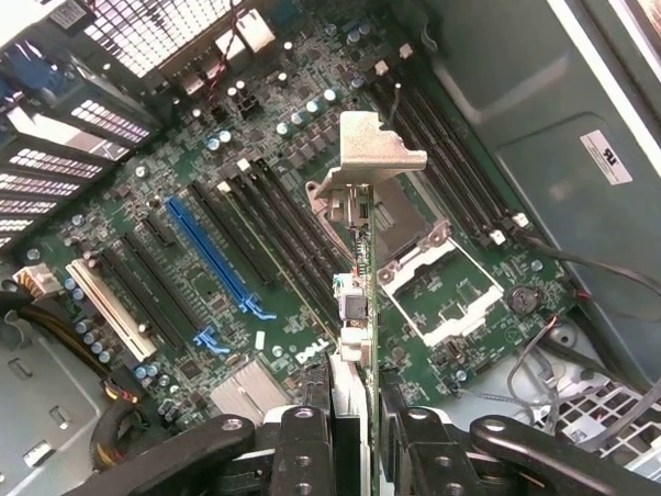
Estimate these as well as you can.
Q1. Would you say the point at x=225, y=469 sits under 0.2 m away from the camera?
(A) Yes (B) No
A1. (A) Yes

Q2. quick check: the point at x=80, y=106 or the point at x=369, y=9 closer to cam?
(A) the point at x=80, y=106 (B) the point at x=369, y=9
A2. (A) the point at x=80, y=106

Q3. When you look at this picture and think about how far things are from the camera, which would you say is nearer, the point at x=548, y=165 or the point at x=511, y=465?
(A) the point at x=511, y=465 (B) the point at x=548, y=165
A3. (A) the point at x=511, y=465

Q4. Camera distance of the point at x=71, y=459?
(A) 1.13 m (B) 0.53 m (C) 0.12 m (D) 0.25 m
A4. (D) 0.25 m

Q5. I'd like the distance from the camera to the point at x=234, y=341.
(A) 0.09 m (B) 0.32 m (C) 0.17 m (D) 0.04 m
A5. (B) 0.32 m

